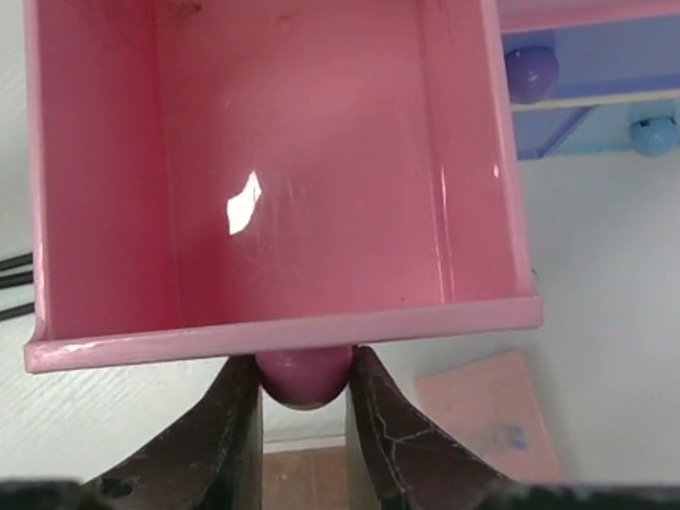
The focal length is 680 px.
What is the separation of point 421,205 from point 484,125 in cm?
5.4

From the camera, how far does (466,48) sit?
124 millimetres

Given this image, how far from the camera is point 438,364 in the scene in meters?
0.327

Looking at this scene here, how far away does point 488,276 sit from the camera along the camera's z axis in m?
0.117

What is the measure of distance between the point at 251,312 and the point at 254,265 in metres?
0.012

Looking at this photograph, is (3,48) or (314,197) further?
(3,48)

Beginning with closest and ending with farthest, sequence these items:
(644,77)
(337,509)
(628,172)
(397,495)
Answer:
1. (397,495)
2. (644,77)
3. (337,509)
4. (628,172)

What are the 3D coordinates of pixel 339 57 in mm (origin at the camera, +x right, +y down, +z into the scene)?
(0, -50, 174)

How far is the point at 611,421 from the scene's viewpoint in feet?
1.052

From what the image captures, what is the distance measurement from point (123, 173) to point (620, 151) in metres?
0.273

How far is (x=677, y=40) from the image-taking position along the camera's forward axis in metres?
0.202

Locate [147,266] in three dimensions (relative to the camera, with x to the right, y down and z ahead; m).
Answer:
(-0.041, 0.003, 0.144)

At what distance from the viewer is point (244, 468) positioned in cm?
8.0

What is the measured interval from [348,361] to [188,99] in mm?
85

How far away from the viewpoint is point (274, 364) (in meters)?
0.123

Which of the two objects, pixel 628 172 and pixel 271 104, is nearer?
pixel 271 104

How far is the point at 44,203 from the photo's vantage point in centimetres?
10.4

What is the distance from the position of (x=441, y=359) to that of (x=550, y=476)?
0.072m

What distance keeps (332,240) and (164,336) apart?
0.244 feet

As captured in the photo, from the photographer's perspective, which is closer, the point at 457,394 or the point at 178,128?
the point at 178,128

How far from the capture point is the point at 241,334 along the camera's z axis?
0.096 meters

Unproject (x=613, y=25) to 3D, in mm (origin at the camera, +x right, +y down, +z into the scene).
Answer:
(72, -61, 186)

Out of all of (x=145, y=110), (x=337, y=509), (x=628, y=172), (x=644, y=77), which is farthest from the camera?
(x=628, y=172)
